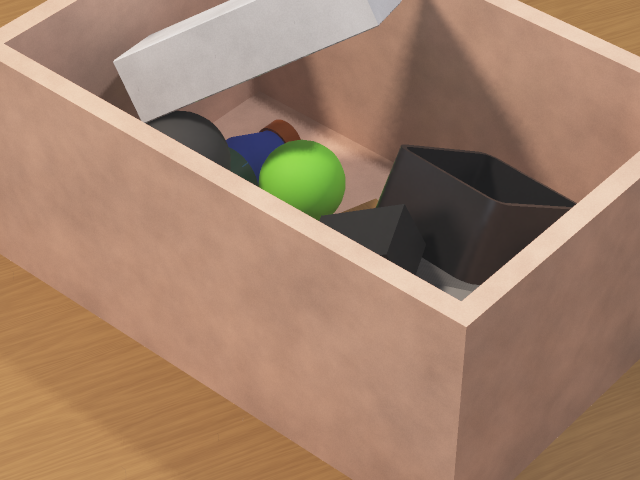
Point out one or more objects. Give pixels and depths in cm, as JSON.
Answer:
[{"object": "ball", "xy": [304, 177], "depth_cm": 124.9}]

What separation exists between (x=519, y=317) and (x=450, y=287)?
219 millimetres

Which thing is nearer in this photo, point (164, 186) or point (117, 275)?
point (164, 186)

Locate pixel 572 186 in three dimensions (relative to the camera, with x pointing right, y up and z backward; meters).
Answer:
(0.164, 0.035, -1.272)

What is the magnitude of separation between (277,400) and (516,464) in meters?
0.147

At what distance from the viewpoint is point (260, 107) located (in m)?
1.428

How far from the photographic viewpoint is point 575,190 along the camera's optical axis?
127.2 centimetres

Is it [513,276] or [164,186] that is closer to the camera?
[513,276]

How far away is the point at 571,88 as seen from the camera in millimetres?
1228

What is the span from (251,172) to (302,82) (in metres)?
0.118

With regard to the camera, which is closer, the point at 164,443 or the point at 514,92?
the point at 164,443

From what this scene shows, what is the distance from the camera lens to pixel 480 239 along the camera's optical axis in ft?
3.708

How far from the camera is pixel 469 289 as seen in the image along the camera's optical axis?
1.276m

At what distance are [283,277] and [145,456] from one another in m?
0.155

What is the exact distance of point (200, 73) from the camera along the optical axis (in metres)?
1.217

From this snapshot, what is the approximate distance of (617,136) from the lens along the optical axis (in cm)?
122.2

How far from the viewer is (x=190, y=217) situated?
1133 millimetres

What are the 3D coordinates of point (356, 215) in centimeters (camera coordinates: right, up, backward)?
(2.1, 1.4, -114.4)
